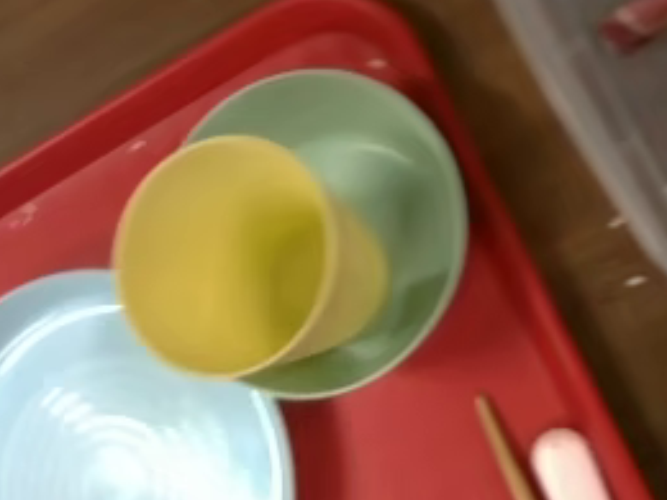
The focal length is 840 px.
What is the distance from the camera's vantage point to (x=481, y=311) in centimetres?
32.5

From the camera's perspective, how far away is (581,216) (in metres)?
0.32

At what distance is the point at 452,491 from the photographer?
322mm

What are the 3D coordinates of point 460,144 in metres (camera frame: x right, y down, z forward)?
(0.051, -0.041, 0.326)

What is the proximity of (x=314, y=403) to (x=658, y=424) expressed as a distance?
13.9 centimetres

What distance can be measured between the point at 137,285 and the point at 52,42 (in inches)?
7.38

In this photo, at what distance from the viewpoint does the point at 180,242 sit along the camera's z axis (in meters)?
0.29

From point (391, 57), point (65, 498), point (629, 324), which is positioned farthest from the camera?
point (65, 498)

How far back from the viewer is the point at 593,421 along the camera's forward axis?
0.964 ft

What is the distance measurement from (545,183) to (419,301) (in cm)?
7.2

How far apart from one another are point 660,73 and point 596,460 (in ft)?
0.50

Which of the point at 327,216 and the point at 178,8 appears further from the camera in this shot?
the point at 178,8

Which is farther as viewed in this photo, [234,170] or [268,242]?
[268,242]

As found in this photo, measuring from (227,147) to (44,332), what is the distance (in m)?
0.16

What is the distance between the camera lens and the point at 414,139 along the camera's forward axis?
31.1cm

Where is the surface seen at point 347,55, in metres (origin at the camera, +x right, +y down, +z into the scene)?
(0.008, -0.082, 0.360)

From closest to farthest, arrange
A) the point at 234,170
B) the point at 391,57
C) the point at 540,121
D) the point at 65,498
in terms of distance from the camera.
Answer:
the point at 234,170
the point at 540,121
the point at 391,57
the point at 65,498

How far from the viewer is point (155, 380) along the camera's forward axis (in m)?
0.37

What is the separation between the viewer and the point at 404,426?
0.33 metres

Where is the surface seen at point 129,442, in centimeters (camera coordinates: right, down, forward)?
(-8.3, 8.2, 37.6)

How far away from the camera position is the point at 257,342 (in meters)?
0.30

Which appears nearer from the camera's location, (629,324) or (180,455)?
(629,324)

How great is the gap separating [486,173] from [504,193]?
1.5 cm
